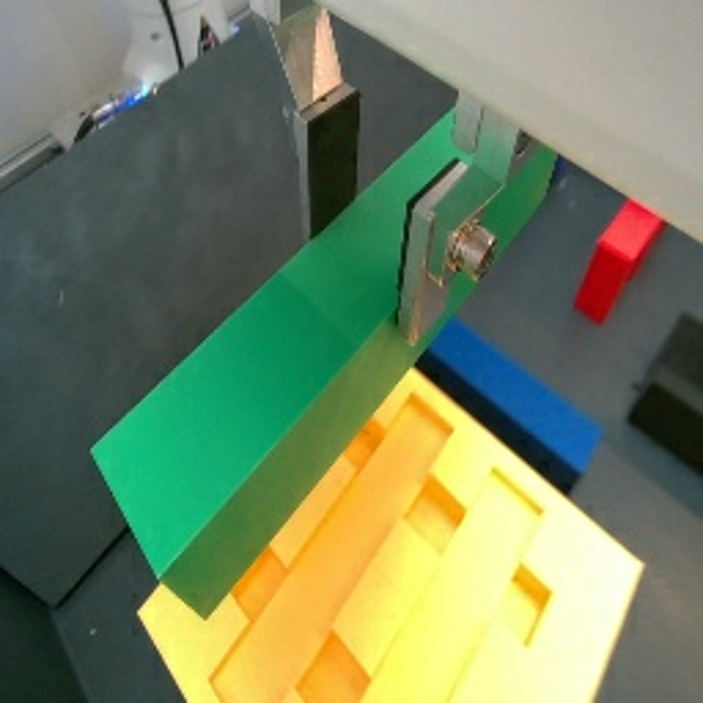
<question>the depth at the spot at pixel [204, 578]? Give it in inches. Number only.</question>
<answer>4.9</answer>
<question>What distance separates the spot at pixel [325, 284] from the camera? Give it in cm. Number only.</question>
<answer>15.1</answer>
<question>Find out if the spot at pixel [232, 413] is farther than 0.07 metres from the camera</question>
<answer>yes</answer>
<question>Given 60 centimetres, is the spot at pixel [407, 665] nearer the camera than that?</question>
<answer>yes</answer>
